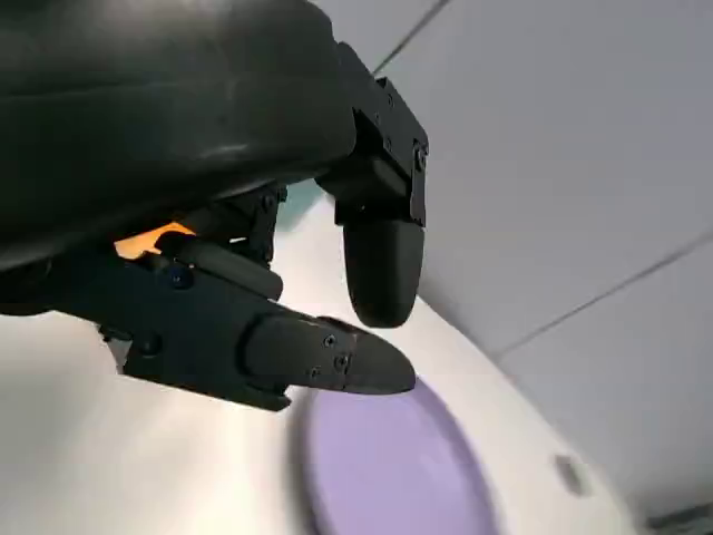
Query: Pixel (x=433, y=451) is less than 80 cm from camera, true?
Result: yes
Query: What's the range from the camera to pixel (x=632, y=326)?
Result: 51.5 cm
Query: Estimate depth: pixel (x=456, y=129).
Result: 49.3 cm
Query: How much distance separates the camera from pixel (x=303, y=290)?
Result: 37.7 cm
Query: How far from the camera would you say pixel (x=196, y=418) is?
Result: 23.6 cm
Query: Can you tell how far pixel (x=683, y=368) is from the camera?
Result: 51.7 cm
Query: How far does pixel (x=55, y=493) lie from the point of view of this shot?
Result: 17.5 cm
